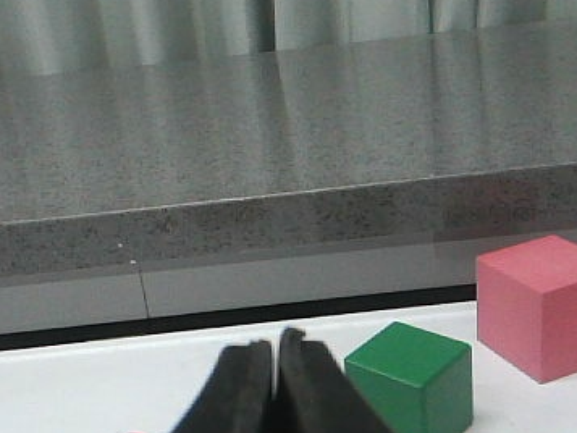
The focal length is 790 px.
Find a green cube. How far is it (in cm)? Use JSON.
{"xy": [412, 372], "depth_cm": 39.8}
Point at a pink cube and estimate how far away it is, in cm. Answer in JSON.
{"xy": [550, 294], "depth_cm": 44.3}
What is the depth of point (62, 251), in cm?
54.4
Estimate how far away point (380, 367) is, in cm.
40.5
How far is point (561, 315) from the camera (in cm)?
45.1
